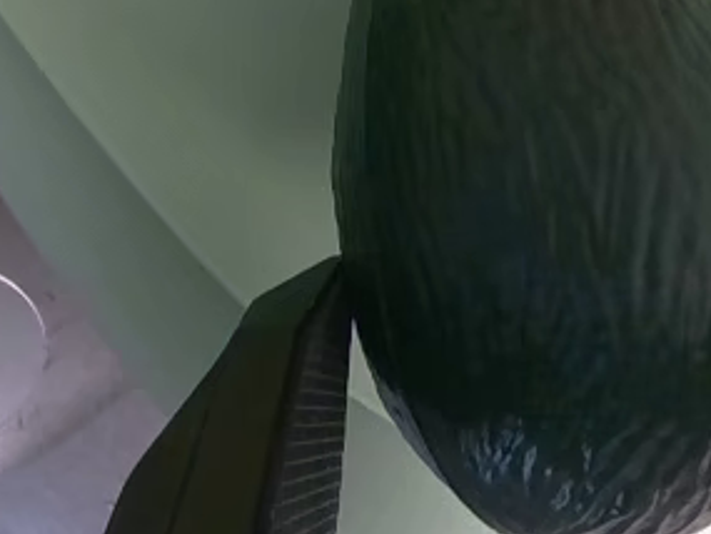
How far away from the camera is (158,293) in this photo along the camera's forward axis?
0.177m

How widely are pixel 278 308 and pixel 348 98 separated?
2.5 cm

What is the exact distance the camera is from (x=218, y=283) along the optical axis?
0.568ft

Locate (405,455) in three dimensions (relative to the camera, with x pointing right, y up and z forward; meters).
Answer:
(0.009, -0.033, 0.177)

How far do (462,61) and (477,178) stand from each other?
0.47 inches

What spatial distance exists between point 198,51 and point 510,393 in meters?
0.086

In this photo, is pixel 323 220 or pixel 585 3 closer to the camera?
pixel 585 3

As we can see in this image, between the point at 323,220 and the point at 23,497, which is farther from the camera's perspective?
the point at 23,497

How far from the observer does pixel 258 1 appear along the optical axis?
0.509 feet

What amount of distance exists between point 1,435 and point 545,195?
0.302 m

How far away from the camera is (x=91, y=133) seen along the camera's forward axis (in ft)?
0.554

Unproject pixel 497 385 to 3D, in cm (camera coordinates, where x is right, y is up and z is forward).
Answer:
(1.5, -1.2, 10.0)

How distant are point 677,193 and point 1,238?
0.308 meters

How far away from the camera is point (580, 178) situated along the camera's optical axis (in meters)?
0.093

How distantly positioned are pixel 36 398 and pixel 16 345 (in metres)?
0.020

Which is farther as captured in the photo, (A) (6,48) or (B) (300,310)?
(A) (6,48)

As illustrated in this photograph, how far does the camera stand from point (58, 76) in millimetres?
166

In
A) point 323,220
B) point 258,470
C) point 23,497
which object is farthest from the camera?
point 23,497

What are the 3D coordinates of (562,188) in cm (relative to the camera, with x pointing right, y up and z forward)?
(2.0, 0.8, 9.4)

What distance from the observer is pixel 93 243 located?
6.93 inches

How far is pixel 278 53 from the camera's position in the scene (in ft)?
0.516

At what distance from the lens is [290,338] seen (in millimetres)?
103

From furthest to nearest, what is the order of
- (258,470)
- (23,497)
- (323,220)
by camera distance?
(23,497), (323,220), (258,470)
